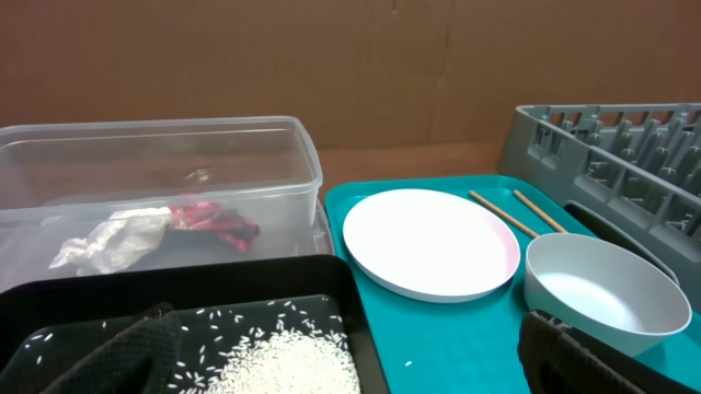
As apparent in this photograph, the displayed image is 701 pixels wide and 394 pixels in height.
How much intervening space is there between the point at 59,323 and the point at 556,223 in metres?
0.523

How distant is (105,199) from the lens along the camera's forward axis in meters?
0.433

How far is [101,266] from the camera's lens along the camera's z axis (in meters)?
0.309

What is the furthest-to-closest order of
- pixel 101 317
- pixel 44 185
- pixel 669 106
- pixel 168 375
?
pixel 669 106, pixel 44 185, pixel 101 317, pixel 168 375

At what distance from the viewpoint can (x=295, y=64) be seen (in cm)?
55.0

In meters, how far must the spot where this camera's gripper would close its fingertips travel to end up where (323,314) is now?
0.227

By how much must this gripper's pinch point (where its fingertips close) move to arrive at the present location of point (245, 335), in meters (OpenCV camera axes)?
(-0.085, 0.078, 0.192)

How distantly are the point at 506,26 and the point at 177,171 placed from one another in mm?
563

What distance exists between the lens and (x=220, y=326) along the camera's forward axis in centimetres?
29.3

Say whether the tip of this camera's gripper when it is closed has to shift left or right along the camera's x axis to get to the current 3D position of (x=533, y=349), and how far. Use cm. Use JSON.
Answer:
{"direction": "right", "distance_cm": 4.7}

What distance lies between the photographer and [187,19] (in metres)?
0.489

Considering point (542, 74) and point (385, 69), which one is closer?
point (385, 69)

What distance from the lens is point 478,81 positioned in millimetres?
633

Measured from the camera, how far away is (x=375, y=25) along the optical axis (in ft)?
1.794

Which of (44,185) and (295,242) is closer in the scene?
(295,242)

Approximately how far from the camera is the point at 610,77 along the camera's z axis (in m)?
0.692

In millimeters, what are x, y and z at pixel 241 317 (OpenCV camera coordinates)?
(-94, 102, 302)

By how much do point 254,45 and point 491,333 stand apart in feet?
1.593

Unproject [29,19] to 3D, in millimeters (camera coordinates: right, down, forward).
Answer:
(-415, -230, 454)

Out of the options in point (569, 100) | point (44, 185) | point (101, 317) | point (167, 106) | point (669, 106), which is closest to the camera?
point (101, 317)

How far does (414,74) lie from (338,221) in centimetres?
31.8

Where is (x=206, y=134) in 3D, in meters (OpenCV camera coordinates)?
(-0.176, -0.077, 0.428)

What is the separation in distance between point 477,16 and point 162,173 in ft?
1.740

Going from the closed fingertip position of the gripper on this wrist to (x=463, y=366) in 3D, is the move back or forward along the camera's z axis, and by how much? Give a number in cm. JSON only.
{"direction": "forward", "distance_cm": 17.9}

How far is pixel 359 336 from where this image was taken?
0.892 ft

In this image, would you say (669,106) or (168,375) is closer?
(168,375)

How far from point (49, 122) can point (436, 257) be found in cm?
58.6
